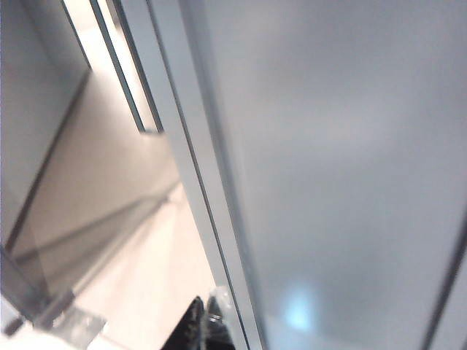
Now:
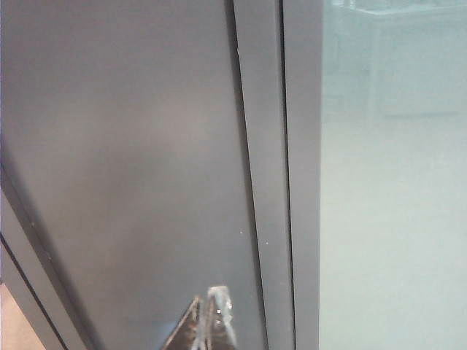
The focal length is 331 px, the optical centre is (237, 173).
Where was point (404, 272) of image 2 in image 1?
out of view
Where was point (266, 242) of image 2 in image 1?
[449, 327]
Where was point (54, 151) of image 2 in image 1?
[277, 214]
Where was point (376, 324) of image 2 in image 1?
out of view
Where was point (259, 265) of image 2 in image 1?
[432, 336]
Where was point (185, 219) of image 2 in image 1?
[373, 285]
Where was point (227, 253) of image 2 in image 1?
[404, 318]
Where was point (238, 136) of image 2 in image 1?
[454, 247]
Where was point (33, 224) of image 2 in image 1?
[244, 251]
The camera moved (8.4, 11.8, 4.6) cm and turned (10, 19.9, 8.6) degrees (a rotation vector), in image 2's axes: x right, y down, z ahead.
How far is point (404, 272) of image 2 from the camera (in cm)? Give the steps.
Match in image 1: out of view, so can't triangulate
Depth ~ 33.2 cm
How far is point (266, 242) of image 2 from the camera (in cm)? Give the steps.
Match in image 1: (449, 327)
Lens distortion: small
Without the rotation = (449, 327) rotated by (-10, -19.9, -8.6) degrees = (345, 348)
Shift in y = 348 - 242 = 106 px
Pixels from centre = 348 - 173 = 175 px
Depth = (focal length * move down - pixels from centre * move ahead) / shift = (331 * 11.8 - 175 * 4.6) / 106 = (3905.8 - 805) / 106 = 3100.8 / 106 = 29.3 cm
